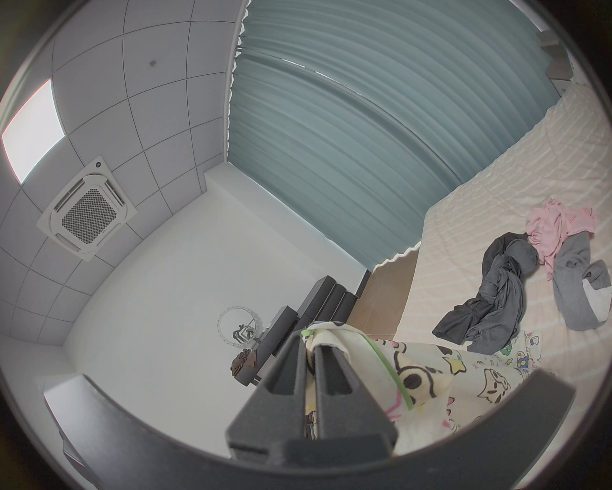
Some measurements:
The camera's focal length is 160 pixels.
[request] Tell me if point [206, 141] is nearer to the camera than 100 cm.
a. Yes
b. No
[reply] b.
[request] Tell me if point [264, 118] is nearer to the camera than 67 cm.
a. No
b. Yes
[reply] a.
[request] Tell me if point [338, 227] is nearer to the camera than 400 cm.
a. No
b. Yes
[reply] b.
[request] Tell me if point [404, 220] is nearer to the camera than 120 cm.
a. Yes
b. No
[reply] b.
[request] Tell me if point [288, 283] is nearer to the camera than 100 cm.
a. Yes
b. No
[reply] b.
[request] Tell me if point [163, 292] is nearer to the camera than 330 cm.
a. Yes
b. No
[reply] a.
